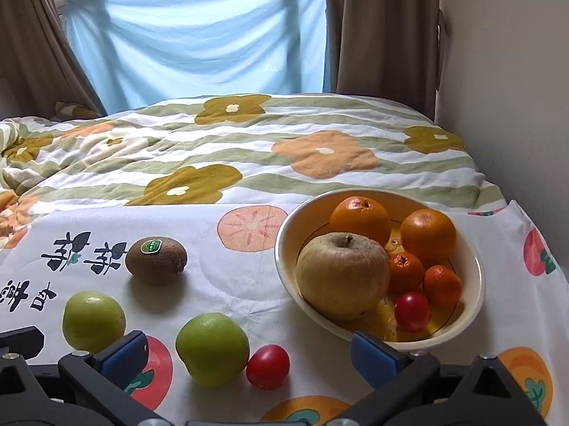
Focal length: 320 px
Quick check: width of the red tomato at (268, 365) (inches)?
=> 1.2 in.
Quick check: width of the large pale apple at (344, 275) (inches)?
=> 2.8 in.
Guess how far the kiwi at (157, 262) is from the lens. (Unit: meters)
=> 0.287 m.
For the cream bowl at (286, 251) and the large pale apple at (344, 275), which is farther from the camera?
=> The cream bowl.
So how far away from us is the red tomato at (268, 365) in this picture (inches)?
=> 8.5 in.
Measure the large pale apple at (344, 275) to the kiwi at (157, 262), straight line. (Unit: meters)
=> 0.166 m.
